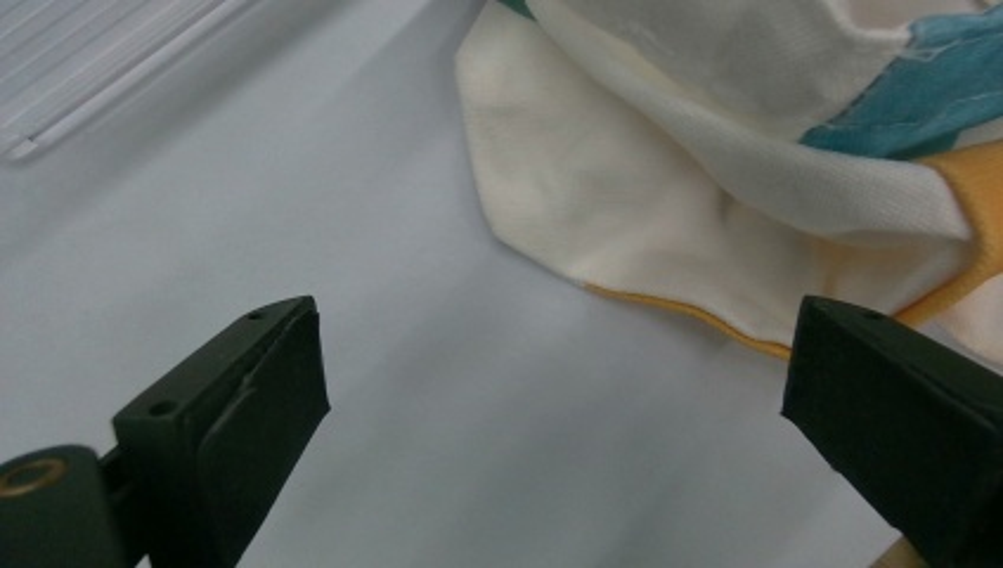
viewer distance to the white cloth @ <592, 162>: 15 cm
